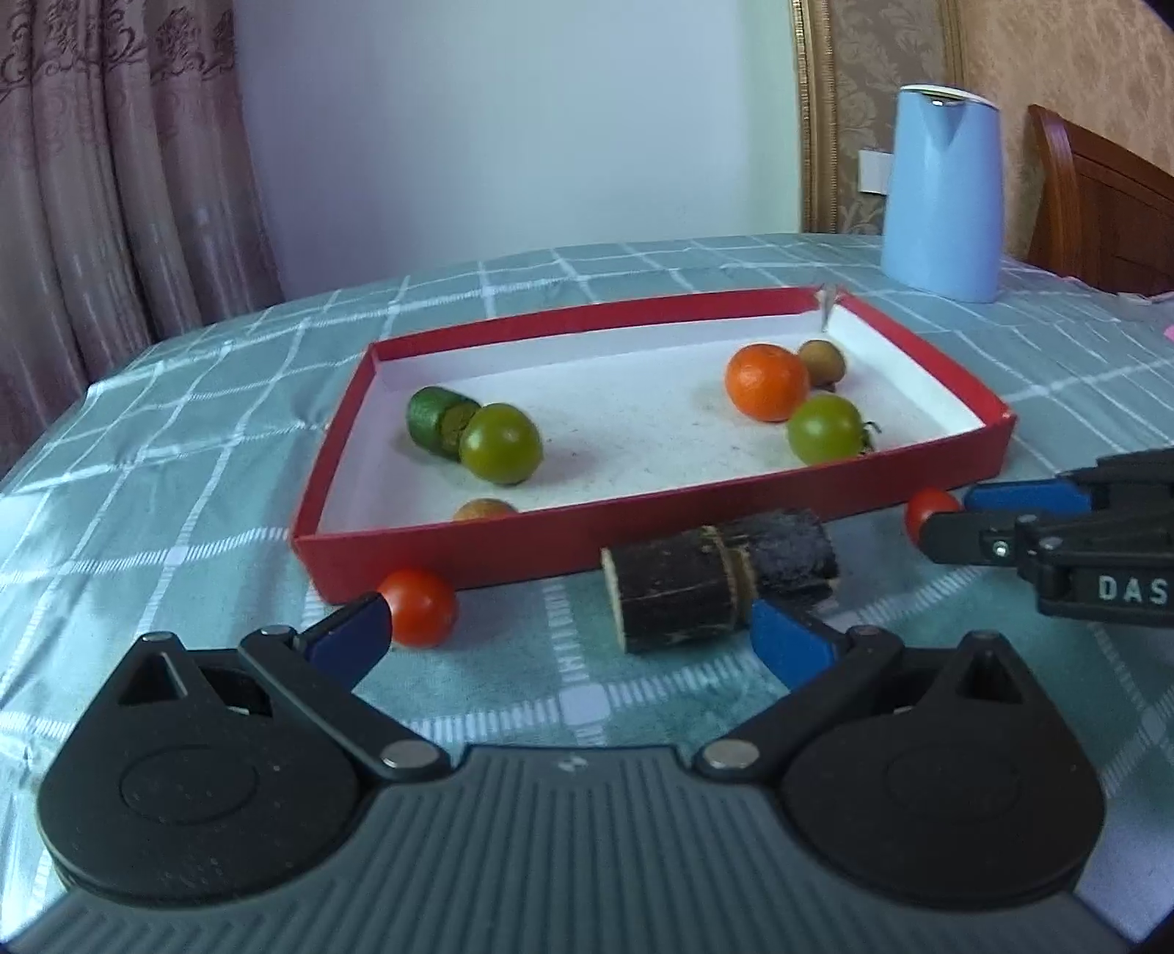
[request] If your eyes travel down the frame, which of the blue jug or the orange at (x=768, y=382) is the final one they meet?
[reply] the orange
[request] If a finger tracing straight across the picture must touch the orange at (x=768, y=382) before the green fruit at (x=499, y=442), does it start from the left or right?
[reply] right
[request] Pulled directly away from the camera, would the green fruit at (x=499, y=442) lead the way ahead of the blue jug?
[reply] no
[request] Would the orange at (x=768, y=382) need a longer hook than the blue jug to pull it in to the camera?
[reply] no
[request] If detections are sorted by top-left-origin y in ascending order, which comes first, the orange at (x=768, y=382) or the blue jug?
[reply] the blue jug
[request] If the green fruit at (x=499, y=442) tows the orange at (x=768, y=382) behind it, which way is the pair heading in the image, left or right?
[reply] left
